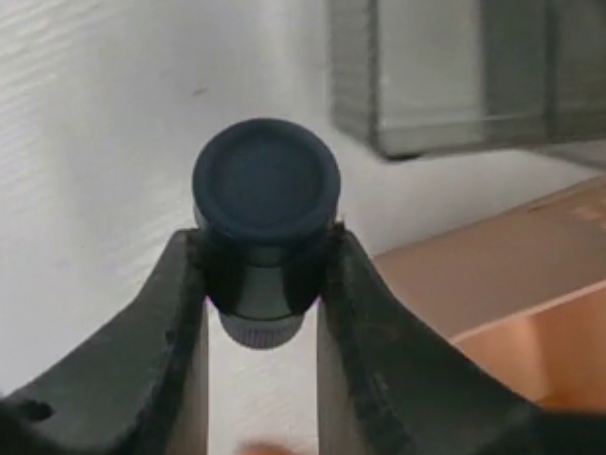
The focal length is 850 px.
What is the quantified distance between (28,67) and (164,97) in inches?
1.94

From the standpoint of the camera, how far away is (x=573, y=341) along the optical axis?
0.325 metres

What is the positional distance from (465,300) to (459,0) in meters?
0.121

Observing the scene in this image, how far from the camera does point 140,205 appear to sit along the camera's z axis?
31.5 centimetres

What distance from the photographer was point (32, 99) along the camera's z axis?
29.8cm

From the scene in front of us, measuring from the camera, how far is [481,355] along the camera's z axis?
0.355 m

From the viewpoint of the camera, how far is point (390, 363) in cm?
8.8

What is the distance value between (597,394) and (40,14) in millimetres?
244

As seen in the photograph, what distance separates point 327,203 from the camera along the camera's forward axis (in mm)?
114

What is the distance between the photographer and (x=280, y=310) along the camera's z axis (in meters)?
0.131

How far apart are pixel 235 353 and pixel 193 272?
22.1cm

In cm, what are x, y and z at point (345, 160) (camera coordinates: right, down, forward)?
(1.6, -2.6, 32.9)

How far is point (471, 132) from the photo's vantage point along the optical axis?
33.5 centimetres

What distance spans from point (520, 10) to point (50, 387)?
257mm

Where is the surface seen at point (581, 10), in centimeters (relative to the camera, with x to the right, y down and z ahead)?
(8.5, -6.7, 25.8)

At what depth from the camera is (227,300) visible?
13.0cm

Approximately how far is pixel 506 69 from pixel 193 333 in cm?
24.8

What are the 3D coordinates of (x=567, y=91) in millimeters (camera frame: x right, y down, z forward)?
(86, -44, 275)
